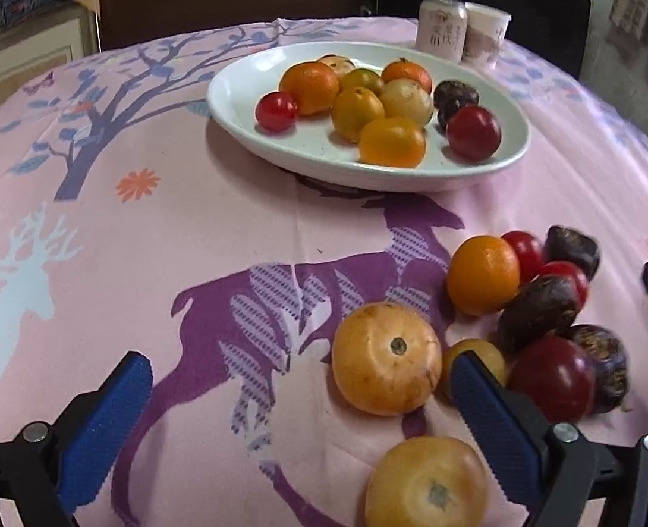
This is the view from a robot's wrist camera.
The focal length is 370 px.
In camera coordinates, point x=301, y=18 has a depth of 95.8 centimetres.
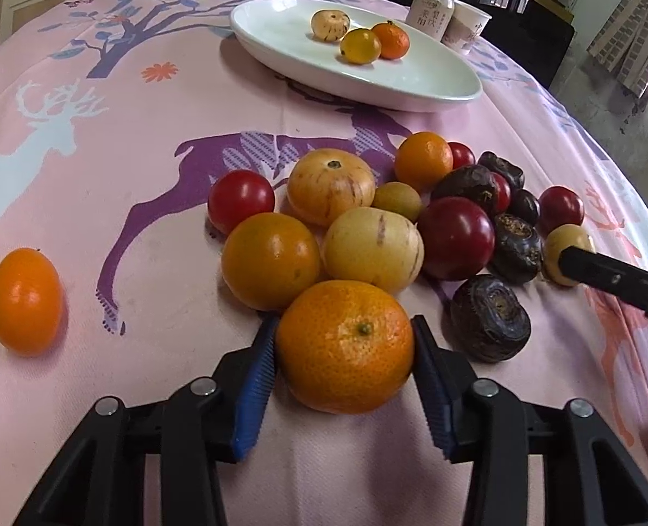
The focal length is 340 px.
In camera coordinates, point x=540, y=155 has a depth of 28.3 centimetres.
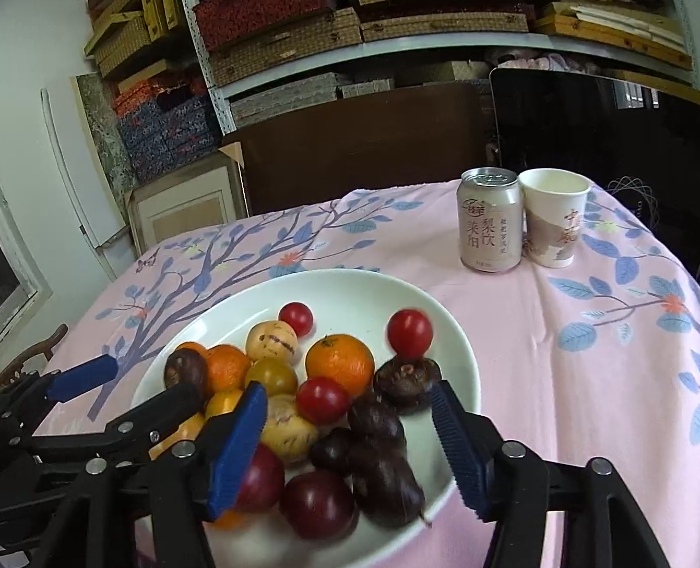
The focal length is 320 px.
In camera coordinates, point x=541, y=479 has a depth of 5.8 centimetres.
